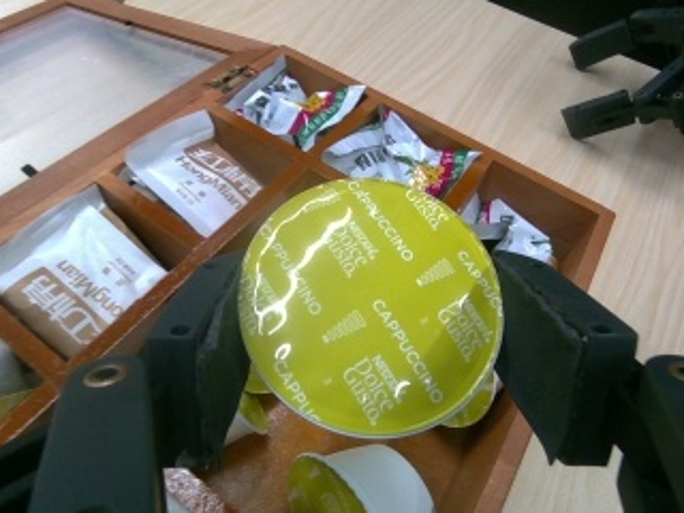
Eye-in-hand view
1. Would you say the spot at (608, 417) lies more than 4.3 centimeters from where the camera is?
Yes
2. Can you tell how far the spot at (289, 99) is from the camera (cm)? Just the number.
24.7
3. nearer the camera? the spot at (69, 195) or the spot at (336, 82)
spot at (69, 195)
